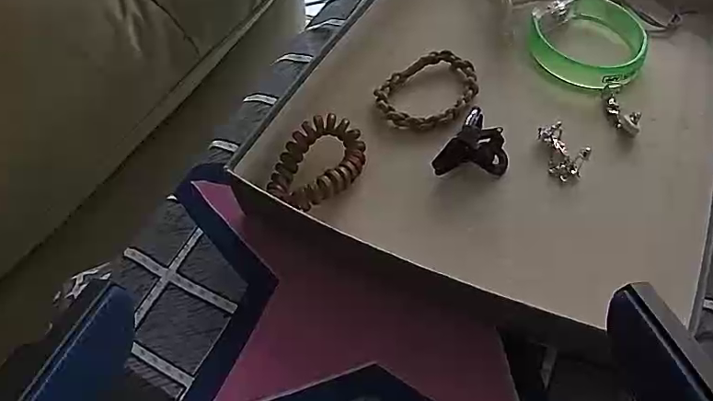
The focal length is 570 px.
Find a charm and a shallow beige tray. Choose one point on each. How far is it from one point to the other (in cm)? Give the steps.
Charm: pixel (477, 145), depth ≈ 26.8 cm
Shallow beige tray: pixel (537, 254), depth ≈ 24.6 cm
Gap in the image plane ≈ 5.5 cm
Depth gap = 26.8 - 24.6 = 2.2 cm
Distance = √(gap in the image plane² + depth gap²) = √(5.5² + 2.2²) = 5.9 cm
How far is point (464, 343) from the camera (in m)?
0.222
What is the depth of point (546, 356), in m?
0.215
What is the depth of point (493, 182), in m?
0.273
